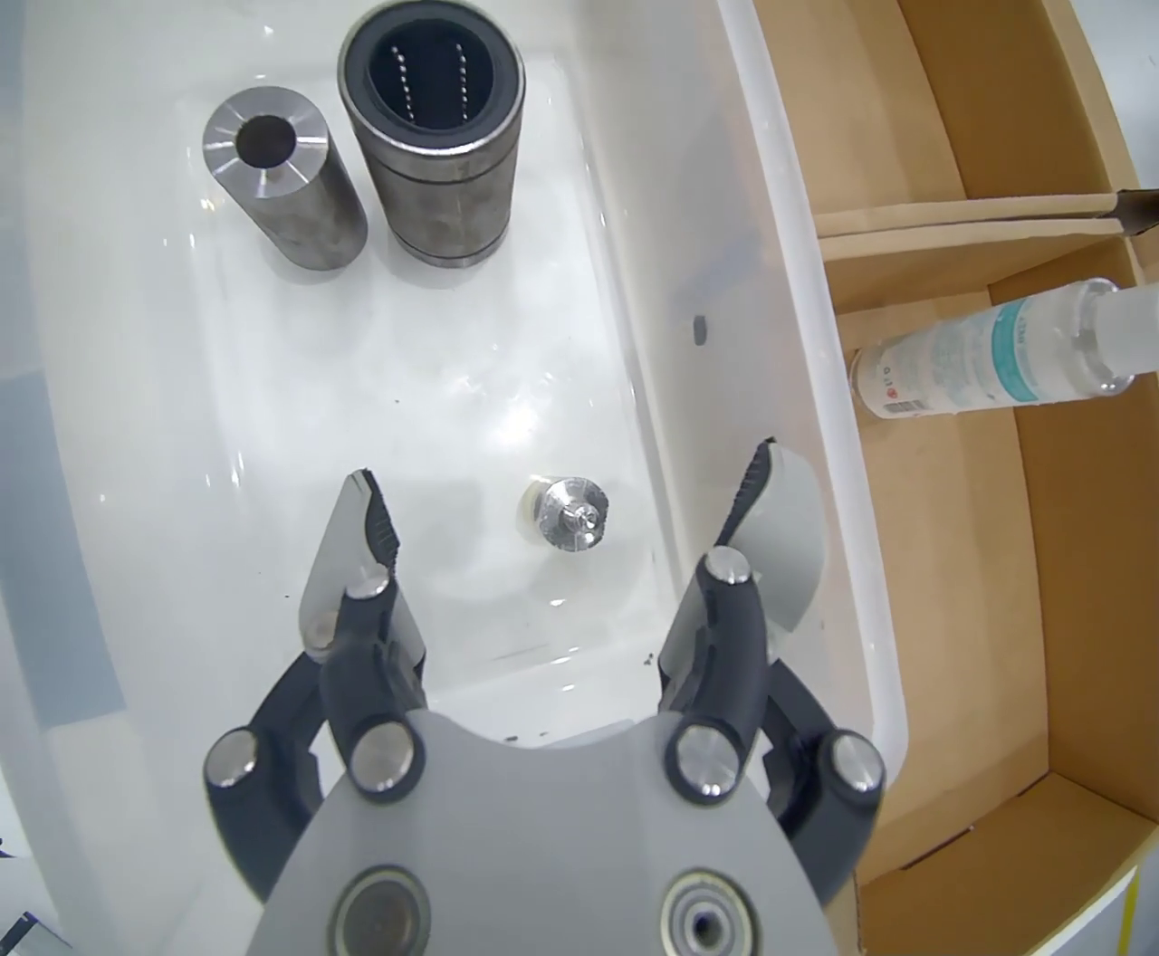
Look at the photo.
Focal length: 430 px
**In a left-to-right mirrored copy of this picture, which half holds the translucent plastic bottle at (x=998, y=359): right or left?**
Left.

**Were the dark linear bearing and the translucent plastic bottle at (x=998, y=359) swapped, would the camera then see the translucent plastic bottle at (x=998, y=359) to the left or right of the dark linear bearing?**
Left.

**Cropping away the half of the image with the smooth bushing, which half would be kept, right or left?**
Right.

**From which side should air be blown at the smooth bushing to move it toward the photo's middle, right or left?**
Left.

